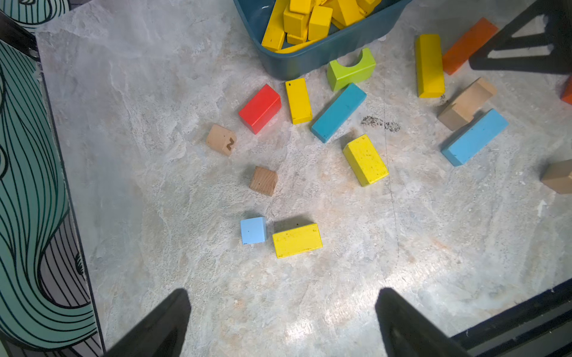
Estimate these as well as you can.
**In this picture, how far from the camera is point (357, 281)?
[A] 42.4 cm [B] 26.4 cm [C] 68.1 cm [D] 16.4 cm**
[B] 26.4 cm

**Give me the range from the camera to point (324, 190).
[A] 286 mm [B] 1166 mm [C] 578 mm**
[A] 286 mm

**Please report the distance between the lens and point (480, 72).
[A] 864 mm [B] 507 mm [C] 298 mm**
[C] 298 mm

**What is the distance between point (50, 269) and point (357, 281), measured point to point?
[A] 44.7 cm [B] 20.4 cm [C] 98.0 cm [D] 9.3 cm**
[A] 44.7 cm

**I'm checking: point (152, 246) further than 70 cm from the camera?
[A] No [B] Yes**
[A] No

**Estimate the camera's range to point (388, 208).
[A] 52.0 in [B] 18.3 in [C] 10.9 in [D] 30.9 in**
[C] 10.9 in

